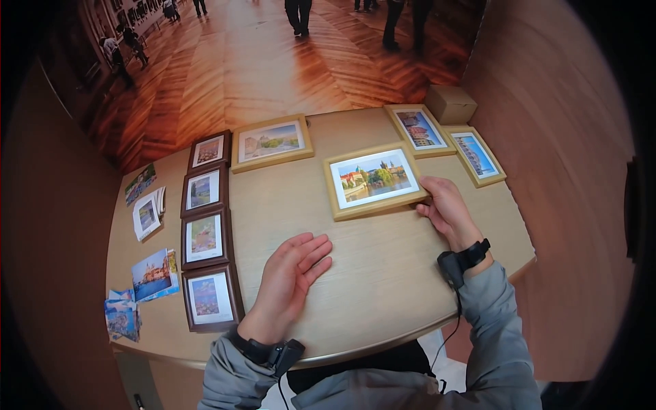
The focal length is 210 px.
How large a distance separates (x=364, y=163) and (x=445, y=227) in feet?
0.69

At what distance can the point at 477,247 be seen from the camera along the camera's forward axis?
28.4cm

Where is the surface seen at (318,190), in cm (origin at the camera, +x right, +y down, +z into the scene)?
(-0.3, -3.8, 43.3)

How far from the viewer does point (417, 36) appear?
338 millimetres

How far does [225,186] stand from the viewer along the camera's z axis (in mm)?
441

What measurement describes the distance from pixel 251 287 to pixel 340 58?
1.707 ft

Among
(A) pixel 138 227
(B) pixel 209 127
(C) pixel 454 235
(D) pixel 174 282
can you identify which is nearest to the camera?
(C) pixel 454 235

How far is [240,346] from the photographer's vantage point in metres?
0.25

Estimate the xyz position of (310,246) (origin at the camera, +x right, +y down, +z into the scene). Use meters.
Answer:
(-0.016, 0.064, 0.359)

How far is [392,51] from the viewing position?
0.38 metres

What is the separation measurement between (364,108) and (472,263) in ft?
1.58

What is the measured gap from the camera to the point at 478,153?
46.7 cm

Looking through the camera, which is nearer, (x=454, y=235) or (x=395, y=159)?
(x=454, y=235)

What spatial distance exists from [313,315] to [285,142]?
0.39m

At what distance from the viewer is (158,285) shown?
34.5 centimetres

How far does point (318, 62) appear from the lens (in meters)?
0.40

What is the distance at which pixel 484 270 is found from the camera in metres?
0.27

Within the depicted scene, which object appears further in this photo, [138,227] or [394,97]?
[394,97]

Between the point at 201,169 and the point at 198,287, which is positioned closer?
the point at 198,287

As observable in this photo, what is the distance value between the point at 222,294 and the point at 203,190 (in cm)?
24.2

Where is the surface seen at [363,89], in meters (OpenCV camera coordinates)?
(0.115, -0.318, 0.485)

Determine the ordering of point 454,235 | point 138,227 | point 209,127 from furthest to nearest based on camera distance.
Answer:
point 209,127 > point 138,227 > point 454,235

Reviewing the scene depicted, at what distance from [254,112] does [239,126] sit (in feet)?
0.20
